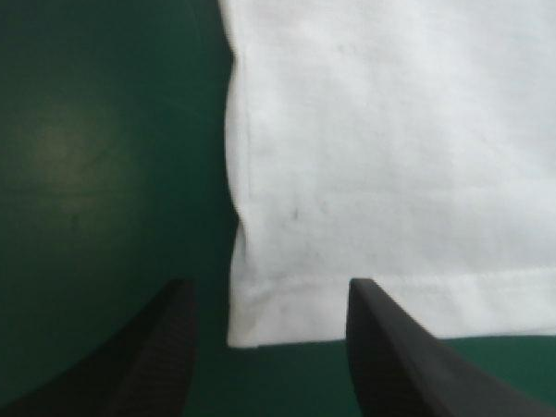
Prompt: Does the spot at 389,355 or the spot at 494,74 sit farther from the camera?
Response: the spot at 494,74

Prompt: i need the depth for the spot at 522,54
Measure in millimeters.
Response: 136mm

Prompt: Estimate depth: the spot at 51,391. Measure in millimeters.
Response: 70mm

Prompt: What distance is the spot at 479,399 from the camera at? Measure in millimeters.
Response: 69mm

